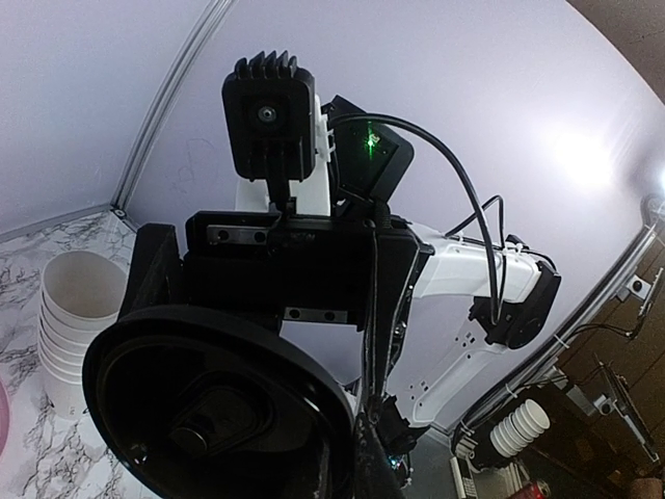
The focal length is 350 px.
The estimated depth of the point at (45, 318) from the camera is 9.2 inches.
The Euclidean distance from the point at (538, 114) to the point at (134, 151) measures 34.2 inches.
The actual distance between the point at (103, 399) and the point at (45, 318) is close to 9.3 inches.
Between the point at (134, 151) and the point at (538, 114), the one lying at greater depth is the point at (134, 151).
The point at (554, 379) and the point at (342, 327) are 20.1 inches apart.
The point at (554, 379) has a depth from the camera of 26.3 inches.
